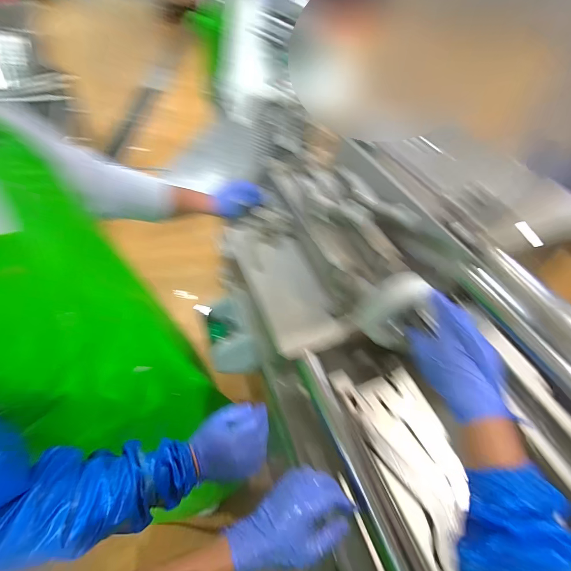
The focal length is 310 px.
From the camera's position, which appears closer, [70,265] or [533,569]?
[533,569]

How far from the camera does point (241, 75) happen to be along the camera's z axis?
184.7 cm

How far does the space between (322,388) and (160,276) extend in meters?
1.547

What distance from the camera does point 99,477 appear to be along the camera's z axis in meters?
0.395

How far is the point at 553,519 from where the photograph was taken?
0.836ft

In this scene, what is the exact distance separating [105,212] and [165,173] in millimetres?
1105

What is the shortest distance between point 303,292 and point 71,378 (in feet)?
1.378

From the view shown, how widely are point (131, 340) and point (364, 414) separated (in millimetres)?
432

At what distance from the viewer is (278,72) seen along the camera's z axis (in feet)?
5.658

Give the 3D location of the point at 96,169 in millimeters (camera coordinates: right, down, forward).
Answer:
(-379, -233, 639)

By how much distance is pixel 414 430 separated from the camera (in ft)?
1.874

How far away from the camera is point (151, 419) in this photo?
56.3 centimetres

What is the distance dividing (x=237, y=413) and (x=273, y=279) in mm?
293

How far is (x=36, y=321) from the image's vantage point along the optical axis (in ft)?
1.251

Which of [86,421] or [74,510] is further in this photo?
[86,421]

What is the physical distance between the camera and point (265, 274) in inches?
27.21

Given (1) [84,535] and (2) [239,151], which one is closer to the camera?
(1) [84,535]

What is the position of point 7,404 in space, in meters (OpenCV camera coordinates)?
(-0.321, 0.138, 0.363)

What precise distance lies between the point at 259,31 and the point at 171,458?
2003mm

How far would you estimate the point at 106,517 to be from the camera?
379 millimetres

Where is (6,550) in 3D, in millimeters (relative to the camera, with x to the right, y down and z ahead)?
(-286, 272, 320)

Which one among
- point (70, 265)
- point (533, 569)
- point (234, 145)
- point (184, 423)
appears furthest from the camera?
point (234, 145)

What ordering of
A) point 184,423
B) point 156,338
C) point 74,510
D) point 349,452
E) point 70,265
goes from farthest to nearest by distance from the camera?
point 184,423 → point 156,338 → point 349,452 → point 70,265 → point 74,510
